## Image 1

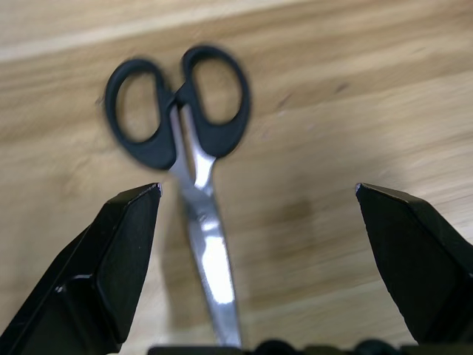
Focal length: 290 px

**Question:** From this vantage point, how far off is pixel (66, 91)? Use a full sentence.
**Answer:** From the lens, pixel (66, 91) is about 13 centimeters away.

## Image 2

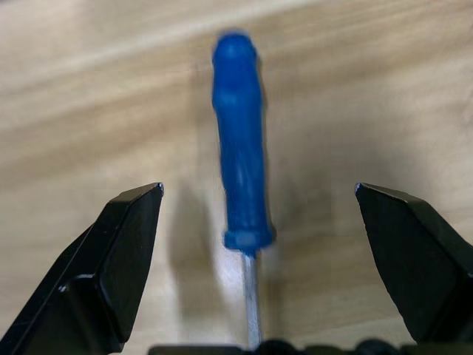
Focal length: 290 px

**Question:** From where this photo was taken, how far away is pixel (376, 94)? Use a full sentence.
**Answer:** The z-distance from the camera to pixel (376, 94) is 12 centimeters.

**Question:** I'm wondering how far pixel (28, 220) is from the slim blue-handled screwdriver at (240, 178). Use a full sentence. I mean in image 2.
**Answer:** The vector from the slim blue-handled screwdriver at (240, 178) to pixel (28, 220) has a length of 10 centimeters.

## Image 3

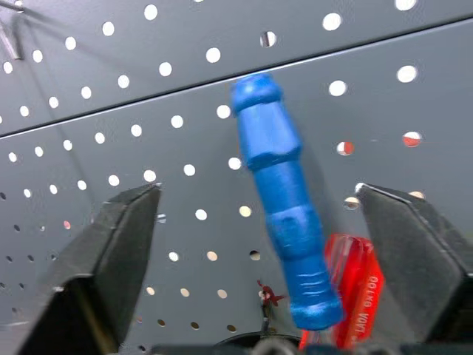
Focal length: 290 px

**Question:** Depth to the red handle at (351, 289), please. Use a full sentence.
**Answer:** Measured from the camera, the red handle at (351, 289) is 12 centimeters away.

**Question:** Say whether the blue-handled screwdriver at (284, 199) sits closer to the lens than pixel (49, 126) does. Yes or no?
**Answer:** yes

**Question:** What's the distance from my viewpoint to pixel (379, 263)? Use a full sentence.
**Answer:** From where the picture was taken, pixel (379, 263) is about 9 centimeters away.

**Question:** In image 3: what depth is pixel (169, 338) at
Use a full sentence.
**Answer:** From the lens, pixel (169, 338) is about 20 centimeters away.

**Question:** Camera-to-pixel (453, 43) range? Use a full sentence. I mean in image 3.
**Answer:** Pixel (453, 43) appears at a camera distance of 11 centimeters.

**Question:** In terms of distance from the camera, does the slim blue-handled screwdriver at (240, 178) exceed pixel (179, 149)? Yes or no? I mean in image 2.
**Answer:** no

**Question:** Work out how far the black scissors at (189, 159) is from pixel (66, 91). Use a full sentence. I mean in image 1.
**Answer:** Pixel (66, 91) lies at a distance from the black scissors at (189, 159) of about 7 centimeters.

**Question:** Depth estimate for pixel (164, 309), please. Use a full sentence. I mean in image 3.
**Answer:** From where the picture was taken, pixel (164, 309) is about 20 centimeters away.

